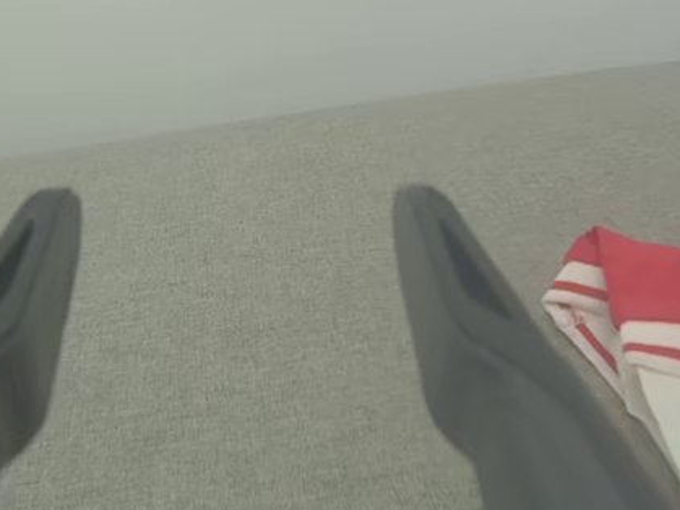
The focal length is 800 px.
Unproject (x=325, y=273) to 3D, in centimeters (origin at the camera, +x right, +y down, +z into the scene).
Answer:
(-0.5, 0.7, 35.3)

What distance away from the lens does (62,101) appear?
662 mm

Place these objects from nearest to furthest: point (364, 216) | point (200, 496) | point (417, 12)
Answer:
point (200, 496), point (364, 216), point (417, 12)

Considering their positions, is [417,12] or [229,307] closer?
[229,307]

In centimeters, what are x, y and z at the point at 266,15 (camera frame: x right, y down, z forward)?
(-5.8, -20.1, 64.5)

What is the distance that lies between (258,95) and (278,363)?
16.33 inches

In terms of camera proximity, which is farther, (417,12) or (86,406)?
(417,12)

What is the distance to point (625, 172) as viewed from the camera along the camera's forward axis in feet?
1.318

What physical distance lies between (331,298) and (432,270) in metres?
0.249

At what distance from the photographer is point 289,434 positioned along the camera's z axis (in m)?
0.284

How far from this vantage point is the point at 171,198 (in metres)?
0.425

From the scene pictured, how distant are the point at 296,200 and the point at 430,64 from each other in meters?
0.329

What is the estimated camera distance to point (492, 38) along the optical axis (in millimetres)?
685

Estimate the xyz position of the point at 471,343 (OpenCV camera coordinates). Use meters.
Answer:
(0.013, 0.009, 0.082)

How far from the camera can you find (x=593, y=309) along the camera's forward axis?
298 millimetres

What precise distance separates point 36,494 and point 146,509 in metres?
0.040

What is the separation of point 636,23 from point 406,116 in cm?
32.5

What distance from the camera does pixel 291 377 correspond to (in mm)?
304

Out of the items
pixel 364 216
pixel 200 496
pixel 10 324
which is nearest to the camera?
pixel 10 324

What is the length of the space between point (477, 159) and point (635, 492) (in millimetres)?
371

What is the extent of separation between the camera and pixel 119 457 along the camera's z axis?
0.281 m

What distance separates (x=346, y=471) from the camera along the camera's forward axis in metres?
0.272
